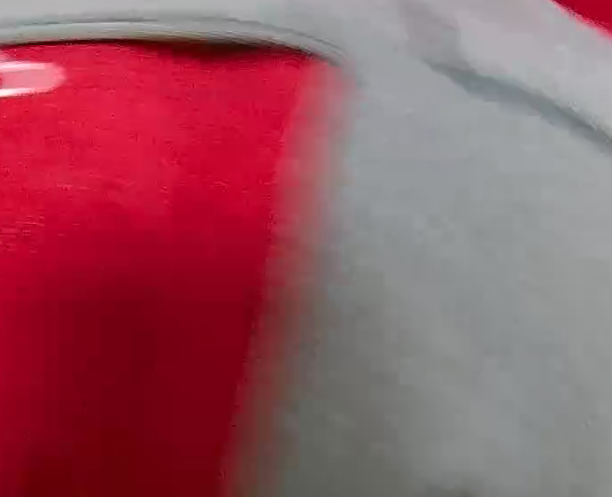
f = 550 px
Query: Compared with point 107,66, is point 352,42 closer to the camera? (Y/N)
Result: N
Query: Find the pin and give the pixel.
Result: I can't find the pin in this picture.
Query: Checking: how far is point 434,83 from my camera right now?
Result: 20.2cm
